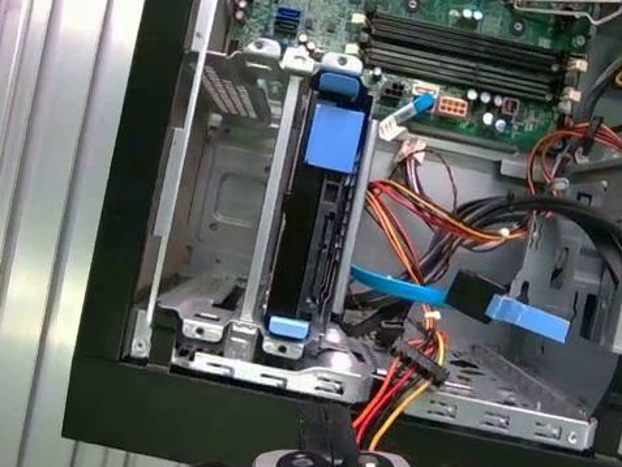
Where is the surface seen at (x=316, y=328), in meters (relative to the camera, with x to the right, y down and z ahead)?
(0.002, 0.042, 0.229)

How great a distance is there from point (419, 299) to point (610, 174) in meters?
0.14

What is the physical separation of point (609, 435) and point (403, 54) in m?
0.26

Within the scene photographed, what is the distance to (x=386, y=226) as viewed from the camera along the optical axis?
1.011 ft

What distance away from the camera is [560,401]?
9.86 inches

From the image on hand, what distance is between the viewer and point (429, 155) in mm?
373

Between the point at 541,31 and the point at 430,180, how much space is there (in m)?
0.13

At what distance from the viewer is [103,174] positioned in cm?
37.5

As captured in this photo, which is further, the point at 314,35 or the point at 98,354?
the point at 314,35

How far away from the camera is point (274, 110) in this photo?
1.038 feet

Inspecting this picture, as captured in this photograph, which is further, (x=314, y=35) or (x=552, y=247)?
(x=314, y=35)

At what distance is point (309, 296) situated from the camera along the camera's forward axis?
8.90 inches

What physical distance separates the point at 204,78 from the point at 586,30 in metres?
0.27

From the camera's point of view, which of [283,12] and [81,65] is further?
[81,65]

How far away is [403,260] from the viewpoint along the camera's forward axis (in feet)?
0.99

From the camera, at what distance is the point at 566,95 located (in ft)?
1.14

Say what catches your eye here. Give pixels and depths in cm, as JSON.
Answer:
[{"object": "power connector", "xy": [419, 368], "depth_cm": 20.9}, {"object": "disk", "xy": [314, 234], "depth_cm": 22.5}, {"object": "drive cage", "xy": [217, 188], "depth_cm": 37.4}]

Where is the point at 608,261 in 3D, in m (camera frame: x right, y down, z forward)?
(0.151, 0.014, 0.266)
